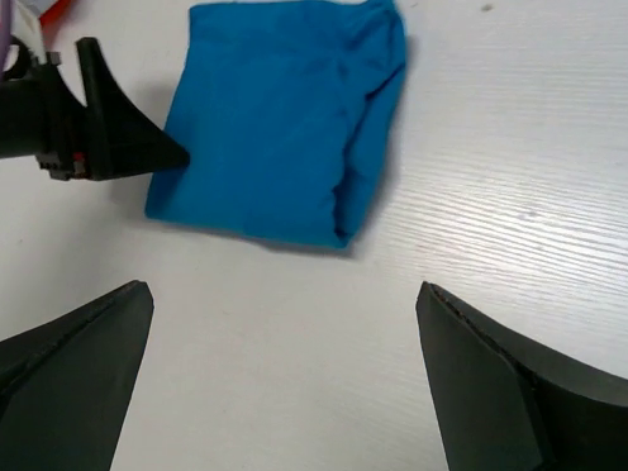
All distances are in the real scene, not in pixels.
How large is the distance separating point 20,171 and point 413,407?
527 mm

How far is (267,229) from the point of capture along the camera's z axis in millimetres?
381

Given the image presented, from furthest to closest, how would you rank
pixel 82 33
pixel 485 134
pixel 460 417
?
1. pixel 82 33
2. pixel 485 134
3. pixel 460 417

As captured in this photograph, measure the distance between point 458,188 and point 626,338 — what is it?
0.447ft

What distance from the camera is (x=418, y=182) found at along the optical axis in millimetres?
361

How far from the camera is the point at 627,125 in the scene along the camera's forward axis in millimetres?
308

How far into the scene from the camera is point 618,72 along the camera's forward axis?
316mm

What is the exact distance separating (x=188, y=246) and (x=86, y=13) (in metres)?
0.348

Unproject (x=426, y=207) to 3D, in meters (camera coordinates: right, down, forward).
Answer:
(0.079, -0.020, 0.355)

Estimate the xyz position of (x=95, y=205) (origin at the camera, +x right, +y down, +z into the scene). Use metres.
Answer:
(-0.228, -0.031, 0.512)

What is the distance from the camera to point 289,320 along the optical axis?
386 millimetres

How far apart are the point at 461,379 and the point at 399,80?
30.2 cm

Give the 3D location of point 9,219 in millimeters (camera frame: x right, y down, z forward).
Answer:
(-362, -19, 577)

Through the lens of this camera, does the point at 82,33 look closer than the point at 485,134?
No

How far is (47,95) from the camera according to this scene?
0.355m

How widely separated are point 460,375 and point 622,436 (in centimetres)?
5.6

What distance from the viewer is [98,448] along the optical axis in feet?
0.364

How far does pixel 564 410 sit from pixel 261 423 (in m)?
0.342

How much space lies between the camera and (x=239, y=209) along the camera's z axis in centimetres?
40.0

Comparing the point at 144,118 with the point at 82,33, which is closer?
the point at 144,118

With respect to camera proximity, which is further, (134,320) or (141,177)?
(141,177)

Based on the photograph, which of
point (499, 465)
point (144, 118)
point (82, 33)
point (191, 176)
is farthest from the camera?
point (82, 33)

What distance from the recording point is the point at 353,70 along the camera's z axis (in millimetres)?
377
